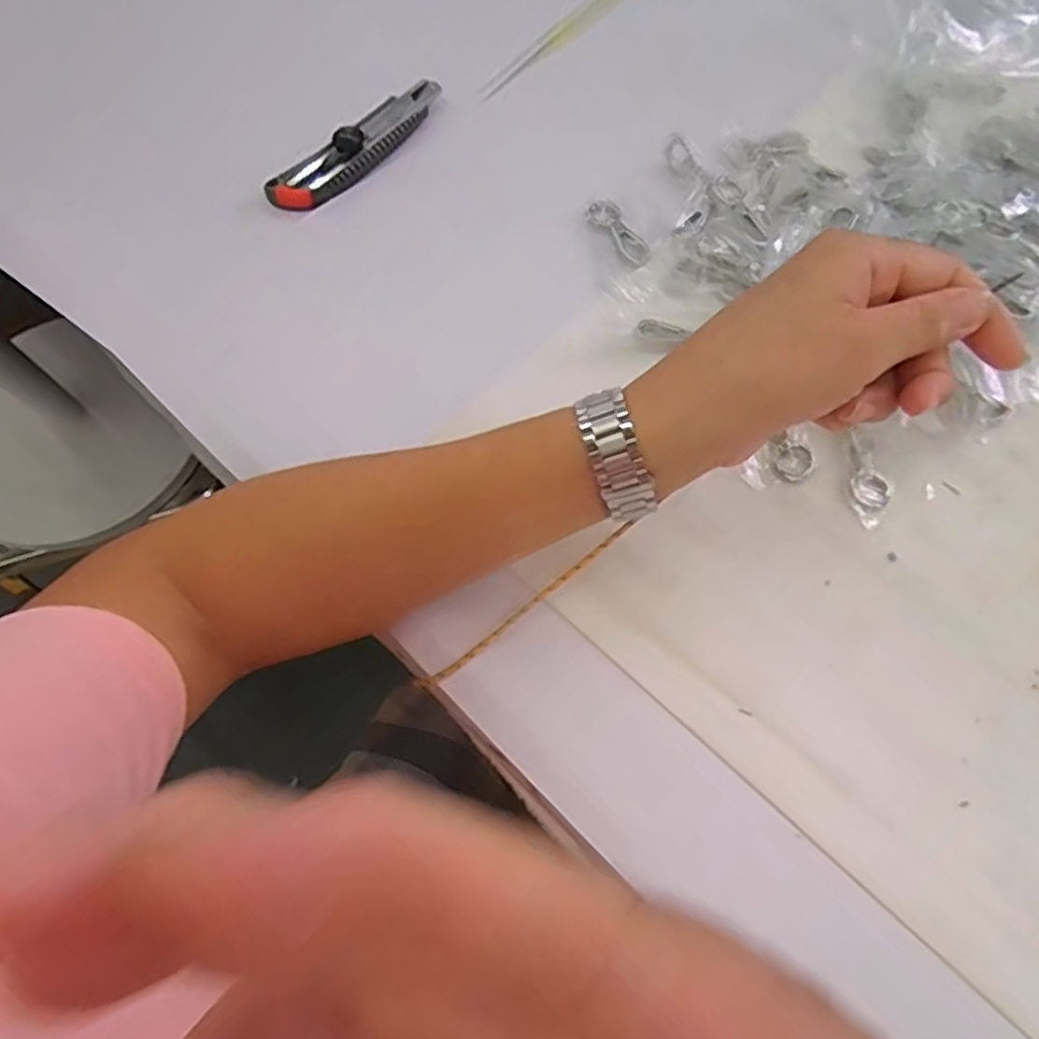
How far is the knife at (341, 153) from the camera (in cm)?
50.3
